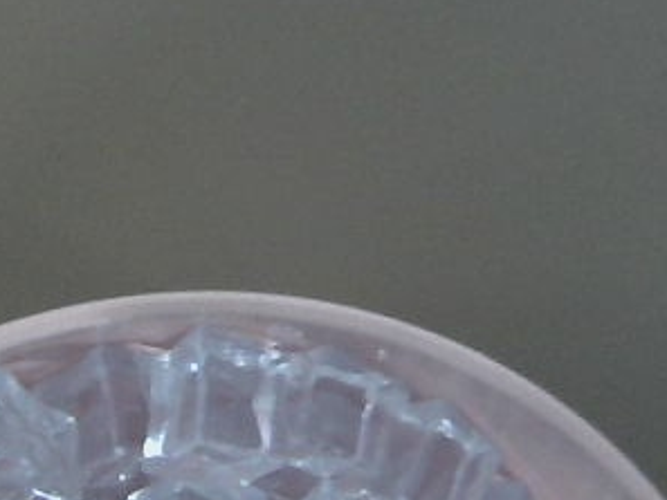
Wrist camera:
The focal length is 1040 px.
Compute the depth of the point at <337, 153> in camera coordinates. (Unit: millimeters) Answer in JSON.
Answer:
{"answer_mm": 260}
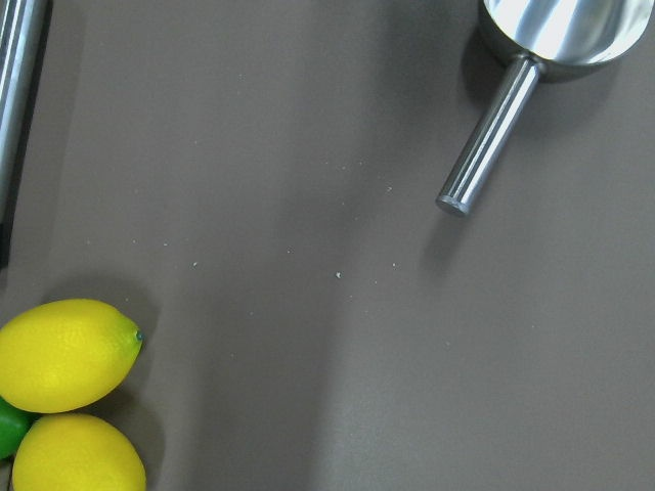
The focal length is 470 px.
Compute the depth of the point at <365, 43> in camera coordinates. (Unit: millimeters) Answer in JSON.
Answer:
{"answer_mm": 314}
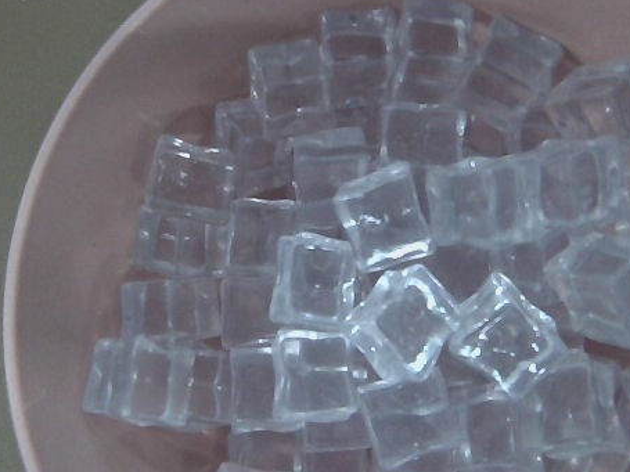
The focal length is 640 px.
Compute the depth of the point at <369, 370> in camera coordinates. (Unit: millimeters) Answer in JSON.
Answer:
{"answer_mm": 180}
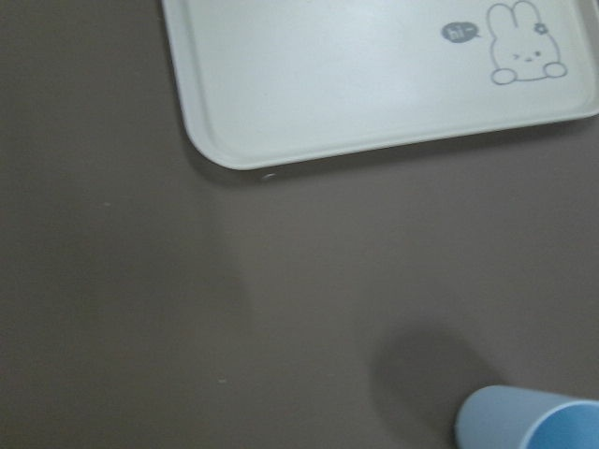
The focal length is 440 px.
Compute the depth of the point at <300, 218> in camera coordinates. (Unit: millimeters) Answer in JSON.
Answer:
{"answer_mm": 286}
